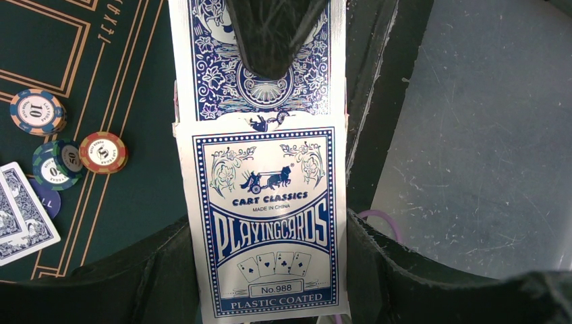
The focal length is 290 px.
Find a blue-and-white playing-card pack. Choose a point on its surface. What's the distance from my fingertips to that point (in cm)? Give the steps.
Where the fingertips would meet: pixel (274, 212), depth ≈ 14.8 cm
Blue-and-white playing-card pack: pixel (259, 127), depth ≈ 10.8 cm
Forward = object depth − fingertip depth = 10.8 − 14.8 = -4.0 cm
Right of the fingertips ≈ -0.4 cm
Down from the fingertips ≈ -3.8 cm
Straight-line distance = √(forward² + right² + down²) = √((-4.0)² + (-0.4)² + (-3.8)²) = 5.5 cm
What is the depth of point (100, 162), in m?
0.28
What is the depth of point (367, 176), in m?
0.38
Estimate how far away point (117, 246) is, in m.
0.31
